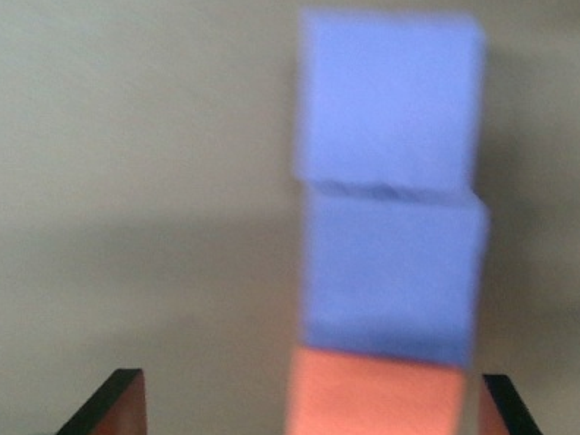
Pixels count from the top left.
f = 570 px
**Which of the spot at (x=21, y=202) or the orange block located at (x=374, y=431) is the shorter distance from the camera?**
The orange block located at (x=374, y=431)

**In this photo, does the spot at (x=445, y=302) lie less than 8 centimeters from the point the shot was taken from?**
Nope

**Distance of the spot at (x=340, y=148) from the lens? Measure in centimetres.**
Around 19.3 centimeters

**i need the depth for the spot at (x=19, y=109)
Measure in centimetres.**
Around 27.2 centimeters

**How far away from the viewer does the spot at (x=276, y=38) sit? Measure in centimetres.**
Around 24.6 centimeters

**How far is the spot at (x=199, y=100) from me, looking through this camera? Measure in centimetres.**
Around 25.7 centimeters

